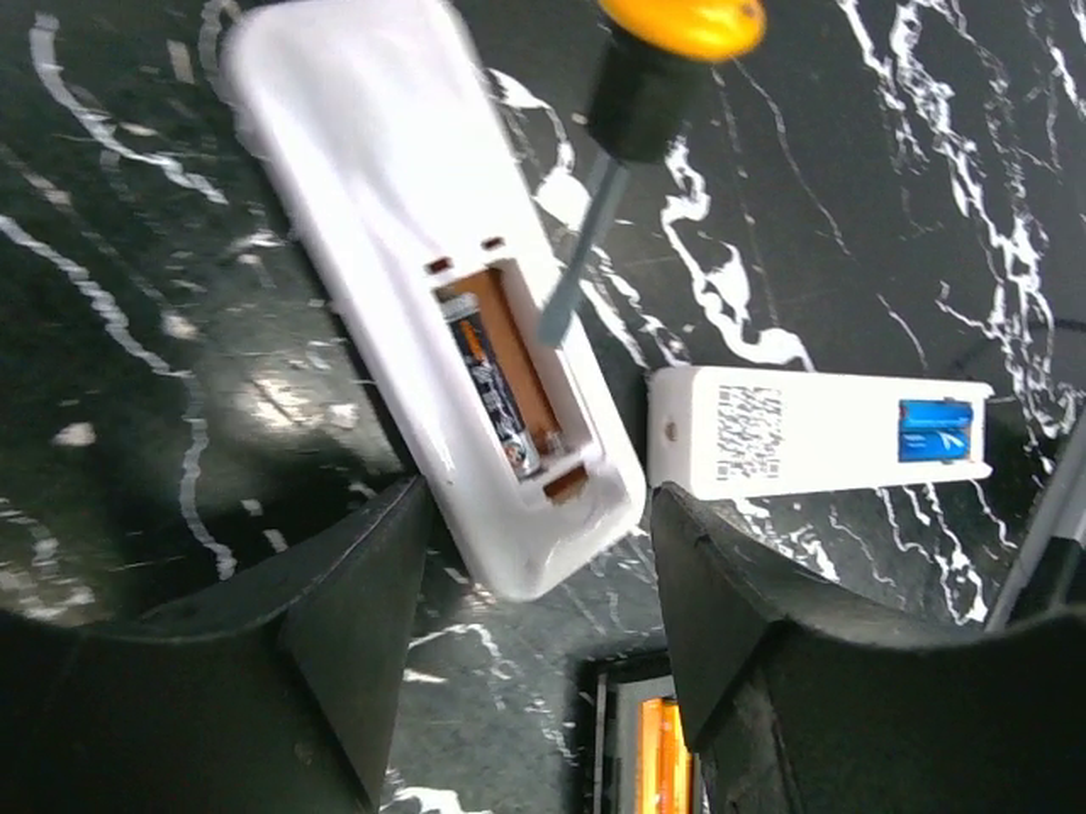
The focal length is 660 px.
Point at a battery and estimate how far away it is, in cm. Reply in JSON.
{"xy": [462, 309], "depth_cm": 14.1}
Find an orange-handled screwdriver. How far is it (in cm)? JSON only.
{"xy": [666, 43], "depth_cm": 7.0}
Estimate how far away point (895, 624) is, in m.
0.072
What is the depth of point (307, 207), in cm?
12.7
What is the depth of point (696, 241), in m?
0.196
